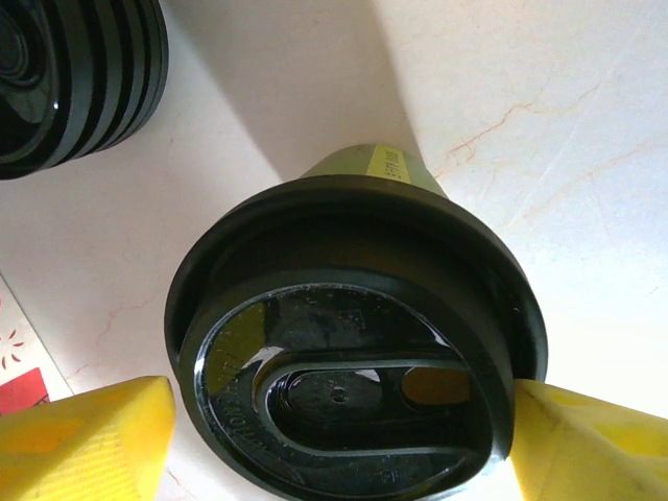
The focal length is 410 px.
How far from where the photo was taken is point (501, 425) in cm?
8.1

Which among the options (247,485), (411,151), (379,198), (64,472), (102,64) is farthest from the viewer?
(247,485)

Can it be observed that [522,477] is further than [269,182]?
No

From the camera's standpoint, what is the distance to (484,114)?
0.560ft

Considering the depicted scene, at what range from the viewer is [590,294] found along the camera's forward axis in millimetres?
201

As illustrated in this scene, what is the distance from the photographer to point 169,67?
0.177 meters

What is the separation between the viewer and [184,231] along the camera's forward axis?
8.34 inches

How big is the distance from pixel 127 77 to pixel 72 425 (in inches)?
4.65

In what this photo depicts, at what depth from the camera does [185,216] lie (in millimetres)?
208

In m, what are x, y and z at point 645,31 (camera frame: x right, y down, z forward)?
(0.117, -0.082, 0.152)

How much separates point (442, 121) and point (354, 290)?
12.1 centimetres

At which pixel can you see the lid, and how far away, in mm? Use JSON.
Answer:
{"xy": [355, 334], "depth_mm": 83}

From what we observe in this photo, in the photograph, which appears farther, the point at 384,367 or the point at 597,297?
the point at 597,297

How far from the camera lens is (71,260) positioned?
0.750 ft

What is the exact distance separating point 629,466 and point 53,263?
26.6 centimetres

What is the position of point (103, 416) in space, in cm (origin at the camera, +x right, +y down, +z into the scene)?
(-4.0, 2.9, 7.1)

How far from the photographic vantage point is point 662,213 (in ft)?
0.591

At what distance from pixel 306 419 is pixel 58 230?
19.7 cm
